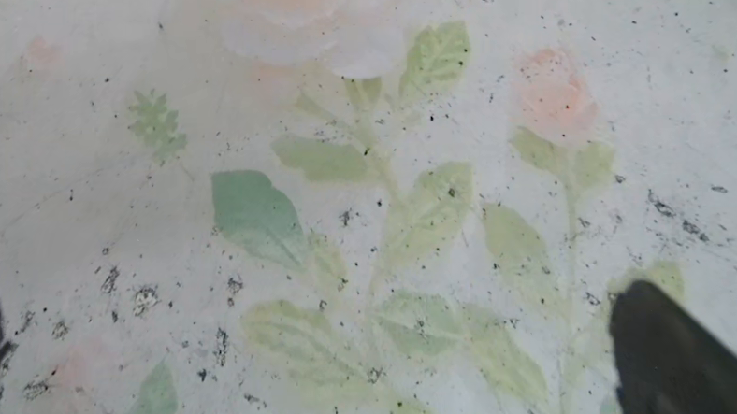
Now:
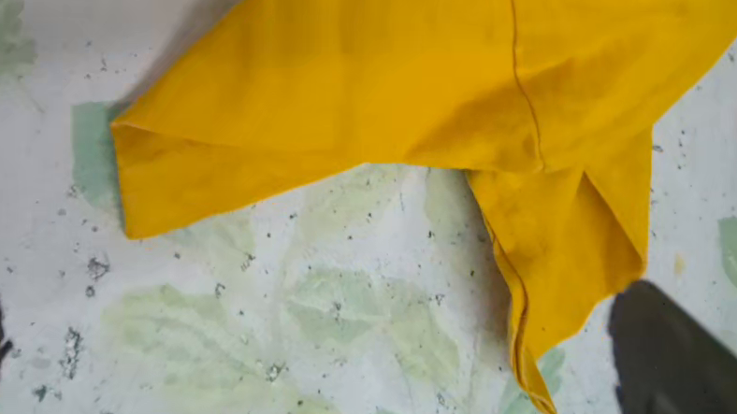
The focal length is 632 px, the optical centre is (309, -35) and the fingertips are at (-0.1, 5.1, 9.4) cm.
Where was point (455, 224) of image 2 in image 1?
[517, 258]
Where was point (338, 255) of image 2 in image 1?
[415, 281]
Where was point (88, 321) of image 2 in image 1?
[231, 324]
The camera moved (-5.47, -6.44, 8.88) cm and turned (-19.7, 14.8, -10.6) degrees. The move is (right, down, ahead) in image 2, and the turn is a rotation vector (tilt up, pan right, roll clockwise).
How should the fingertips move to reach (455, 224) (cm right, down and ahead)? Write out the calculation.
Match in image 1: (517, 258)
Lens distortion: small
Without the rotation = (517, 258) rotated by (19.7, -14.8, 10.6) degrees = (305, 30)
Parallax in y = 30 - 224 = -194 px
Pixels from centre = 30 - (-35) = 65 px
Depth = (focal length · move down - pixels from centre · move ahead) / parallax = (632 · (-6.44) - 65 · 8.88) / (-194) = (-4070.08 - 577.2) / (-194) = -4647.28 / (-194) = 24.0 cm
Right of the camera ≈ 5.5 cm
Down from the camera ≈ 9.2 cm
From the fingertips = (right, down, depth) - fingertips = (5.5, 9.2, 24.0) - (-0.1, 5.1, 9.4) = (5.6, 4.1, 14.6) cm
If I closed now, would that point be between the fingertips? no
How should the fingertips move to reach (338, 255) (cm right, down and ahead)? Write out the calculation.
Match in image 1: (415, 281)
Lens distortion: small
Without the rotation = (415, 281) rotated by (19.7, -14.8, 10.6) degrees = (213, 39)
Parallax in y = 39 - 255 = -216 px
Pixels from centre = 39 - (-35) = 74 px
Depth = (focal length · move down - pixels from centre · move ahead) / parallax = (632 · (-6.44) - 74 · 8.88) / (-216) = (-4070.08 - 657.12) / (-216) = -4727.2 / (-216) = 21.9 cm
Right of the camera ≈ 1.0 cm
Down from the camera ≈ 9.4 cm
From the fingertips = (right, down, depth) - fingertips = (1.0, 9.4, 21.9) - (-0.1, 5.1, 9.4) = (1.1, 4.3, 12.5) cm
If I closed now, would that point be between the fingertips? no
